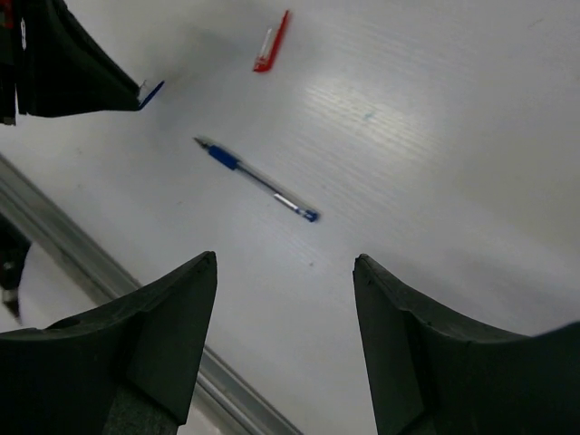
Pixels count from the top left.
Q: Please report how much more distance separates the camera from point 194,47 than from point 354,234.
A: 50 mm
Q: Depth reading at the metal rail at 82,263?
A: 430 mm
Q: How far into the scene is point 402,304, counting from the camera?
A: 89 mm
Q: Which object has the greater depth, point 343,311 or point 124,409?
A: Point 343,311
Q: What is the true 3D distance from the metal rail at 82,263 to point 536,27?
A: 489 mm
Q: So how far away from us is point 536,27 in this picture?
A: 200 mm
Q: Distance from point 354,234 to point 194,47?
A: 216 mm
Q: Quick check: how far is point 174,314 from point 343,311?
A: 193 mm
